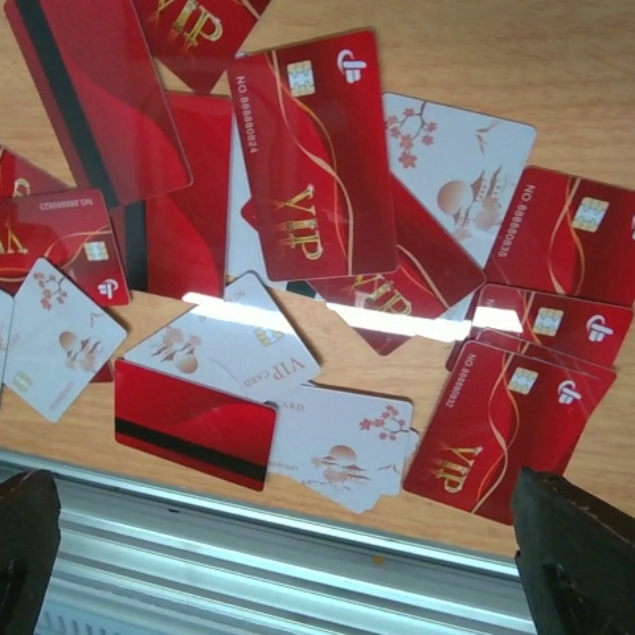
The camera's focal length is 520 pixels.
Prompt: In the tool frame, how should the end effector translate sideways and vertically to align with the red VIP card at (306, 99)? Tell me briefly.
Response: The gripper should go 7 mm right and 60 mm up.

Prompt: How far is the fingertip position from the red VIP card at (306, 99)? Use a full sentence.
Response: Distance from the claw tips to the red VIP card at (306, 99) is estimated at 143 mm.

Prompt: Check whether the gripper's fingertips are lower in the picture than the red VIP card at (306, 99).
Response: Yes.

